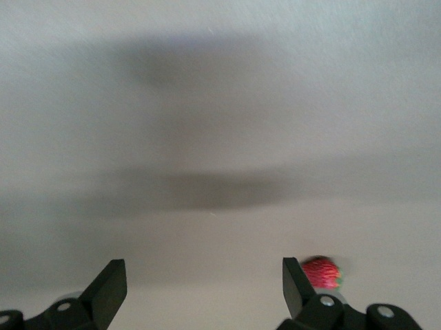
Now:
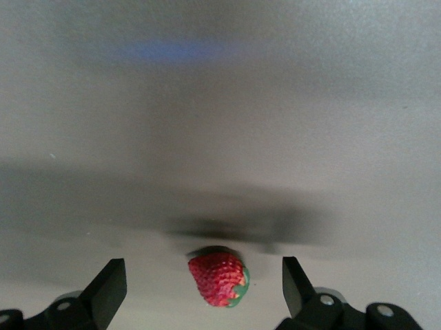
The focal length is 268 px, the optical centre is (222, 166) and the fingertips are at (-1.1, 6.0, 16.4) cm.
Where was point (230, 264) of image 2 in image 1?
[328, 265]
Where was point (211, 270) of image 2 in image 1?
[317, 270]
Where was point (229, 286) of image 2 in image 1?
[331, 279]
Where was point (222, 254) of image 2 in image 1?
[321, 260]
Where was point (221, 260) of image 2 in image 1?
[322, 263]
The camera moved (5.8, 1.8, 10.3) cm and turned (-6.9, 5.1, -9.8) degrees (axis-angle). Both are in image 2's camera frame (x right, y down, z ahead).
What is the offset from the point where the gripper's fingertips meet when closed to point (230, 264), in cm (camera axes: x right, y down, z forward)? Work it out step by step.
Match in image 1: (328, 265)
Lens distortion: small
With the camera's turn undone = (328, 265) rotated by (6.9, -5.1, 9.8) degrees = (284, 241)
Parallax in x = 284 − 230 = 54 px
Pixels from centre = 284 − 222 = 62 px
Depth = (focal length × move right − pixels from centre × move ahead) / parallax = (268 × 5.8 − 62 × 10.3) / 54 = (1554.4 − 638.6) / 54 = 915.8 / 54 = 17.0 cm
Right of the camera = (x − centre x) × depth / focal length = (230 − 222) × 17.0 / 268 = 0.5 cm
Down from the camera = (y − centre y) × depth / focal length = (264 − 166) × 17.0 / 268 = 6.2 cm
Offset = (right, down, depth) − fingertips = (0.5, 6.2, 17.0) − (-1.1, 6.0, 16.4) = (1.6, 0.2, 0.6) cm
Would the fingertips close on that exact spot? yes
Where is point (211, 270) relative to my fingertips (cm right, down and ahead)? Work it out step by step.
Match in image 1: (317, 270)
Lens distortion: small
With the camera's turn undone = (317, 270) rotated by (6.9, -5.1, 9.8) degrees = (273, 244)
Parallax in x = 273 − 211 = 62 px
Pixels from centre = 273 − 222 = 51 px
Depth = (focal length × move right − pixels from centre × move ahead) / parallax = (268 × 5.8 − 51 × 10.3) / 62 = (1554.4 − 525.3) / 62 = 1029.1 / 62 = 16.6 cm
Right of the camera = (x − centre x) × depth / focal length = (211 − 222) × 16.6 / 268 = -0.7 cm
Down from the camera = (y − centre y) × depth / focal length = (270 − 166) × 16.6 / 268 = 6.4 cm
Offset = (right, down, depth) − fingertips = (-0.7, 6.4, 16.6) − (-1.1, 6.0, 16.4) = (0.4, 0.4, 0.2) cm
Would the fingertips close on that exact spot? yes
